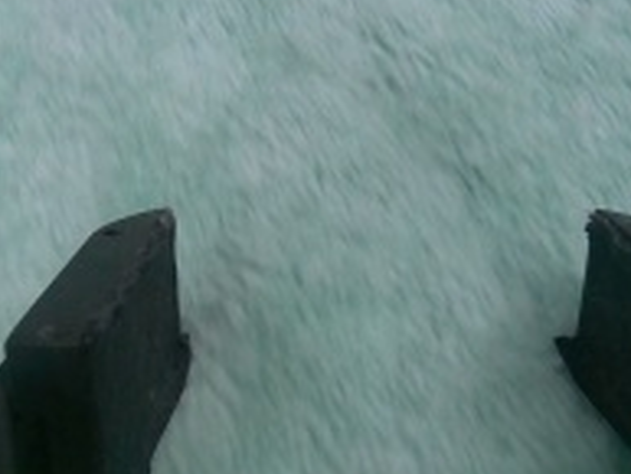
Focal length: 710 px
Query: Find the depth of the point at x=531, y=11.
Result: Around 14.4 centimetres.
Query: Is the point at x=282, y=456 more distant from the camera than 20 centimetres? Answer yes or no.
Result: No.
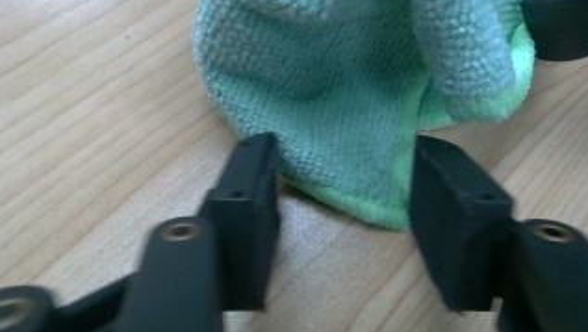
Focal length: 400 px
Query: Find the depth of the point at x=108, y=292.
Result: Around 6.9 centimetres.
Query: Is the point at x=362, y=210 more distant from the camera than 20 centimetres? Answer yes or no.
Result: No.
